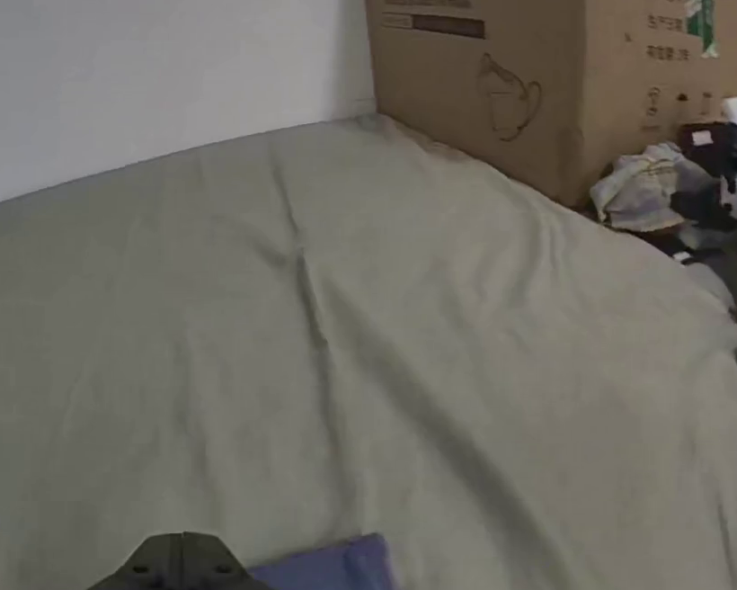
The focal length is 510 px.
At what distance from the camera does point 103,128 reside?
877 mm

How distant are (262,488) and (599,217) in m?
0.540

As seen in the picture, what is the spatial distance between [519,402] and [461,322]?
10.1 centimetres

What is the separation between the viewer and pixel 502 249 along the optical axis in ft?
1.852

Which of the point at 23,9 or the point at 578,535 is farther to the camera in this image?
the point at 23,9

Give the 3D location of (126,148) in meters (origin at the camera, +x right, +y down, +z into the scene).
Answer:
(-0.467, -0.304, 0.917)

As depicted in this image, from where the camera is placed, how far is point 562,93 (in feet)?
2.075

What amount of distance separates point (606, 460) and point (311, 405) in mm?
215

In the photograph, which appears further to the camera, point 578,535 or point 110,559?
point 578,535

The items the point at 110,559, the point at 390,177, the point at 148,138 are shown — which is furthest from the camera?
the point at 148,138

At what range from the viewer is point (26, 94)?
0.771 meters

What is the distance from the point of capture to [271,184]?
747 millimetres

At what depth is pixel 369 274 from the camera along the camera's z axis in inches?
20.45

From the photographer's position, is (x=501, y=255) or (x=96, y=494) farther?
(x=501, y=255)

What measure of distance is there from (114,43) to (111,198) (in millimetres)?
334

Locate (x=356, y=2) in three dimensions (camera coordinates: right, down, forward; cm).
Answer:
(1.7, -62.0, 100.3)

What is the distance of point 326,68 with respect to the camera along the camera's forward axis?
3.411 feet

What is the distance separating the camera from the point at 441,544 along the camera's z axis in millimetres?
275

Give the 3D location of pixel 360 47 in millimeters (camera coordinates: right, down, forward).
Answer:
(15, -535, 1055)

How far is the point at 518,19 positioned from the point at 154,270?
596 millimetres

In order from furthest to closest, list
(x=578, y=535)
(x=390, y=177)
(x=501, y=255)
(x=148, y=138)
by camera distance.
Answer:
(x=148, y=138), (x=390, y=177), (x=501, y=255), (x=578, y=535)

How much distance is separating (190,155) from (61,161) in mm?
266

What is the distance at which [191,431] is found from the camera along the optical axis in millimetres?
338
